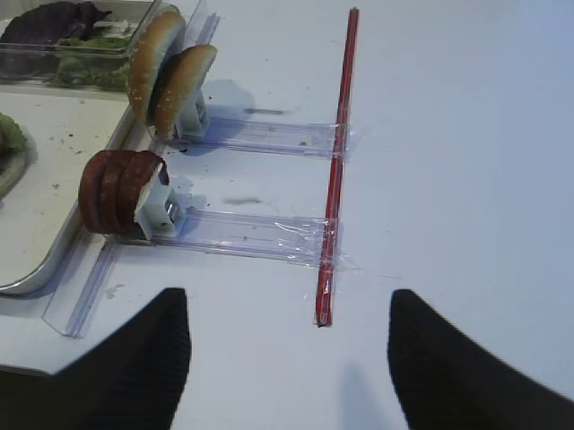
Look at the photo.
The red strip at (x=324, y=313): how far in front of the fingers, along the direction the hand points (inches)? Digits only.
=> 6.0
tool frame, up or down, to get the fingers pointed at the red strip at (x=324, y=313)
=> down
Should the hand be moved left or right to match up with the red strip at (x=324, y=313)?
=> right
